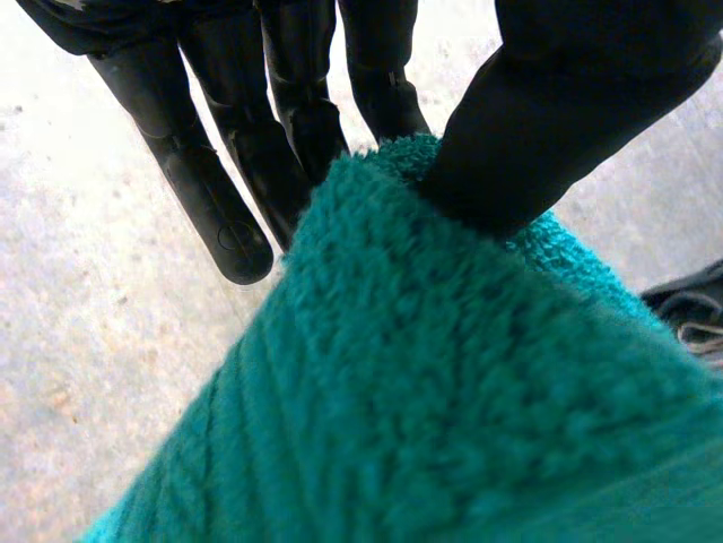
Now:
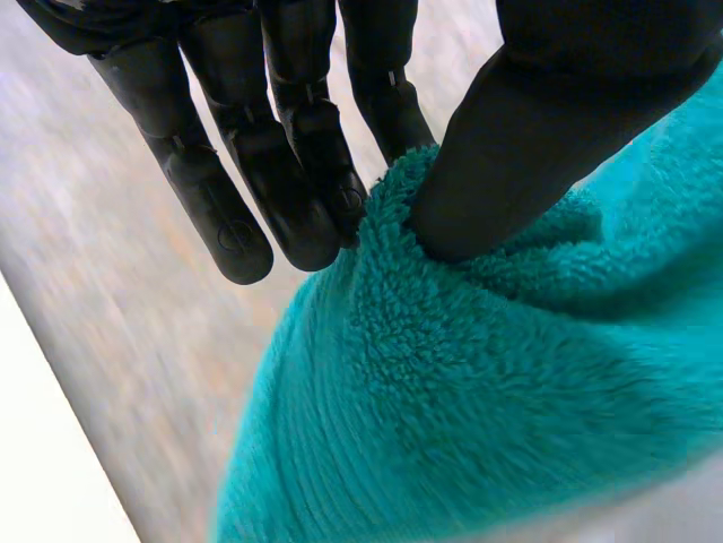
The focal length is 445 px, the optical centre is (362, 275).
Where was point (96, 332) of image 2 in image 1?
out of view
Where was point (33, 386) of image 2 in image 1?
out of view
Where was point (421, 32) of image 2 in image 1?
hidden
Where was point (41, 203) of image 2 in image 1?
out of view
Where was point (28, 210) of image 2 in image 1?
out of view
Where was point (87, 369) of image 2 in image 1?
out of view
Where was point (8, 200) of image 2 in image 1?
out of view
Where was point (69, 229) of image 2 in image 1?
out of view
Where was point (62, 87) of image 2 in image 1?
out of view
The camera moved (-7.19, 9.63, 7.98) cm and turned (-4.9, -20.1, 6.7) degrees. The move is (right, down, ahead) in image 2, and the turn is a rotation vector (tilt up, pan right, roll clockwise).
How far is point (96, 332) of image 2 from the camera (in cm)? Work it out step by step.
Same point in image 1: out of view, so can't triangulate
Estimated depth ≈ 58.0 cm
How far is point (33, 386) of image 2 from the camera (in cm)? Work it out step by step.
Same point in image 1: out of view, so can't triangulate
Estimated depth ≈ 55.6 cm
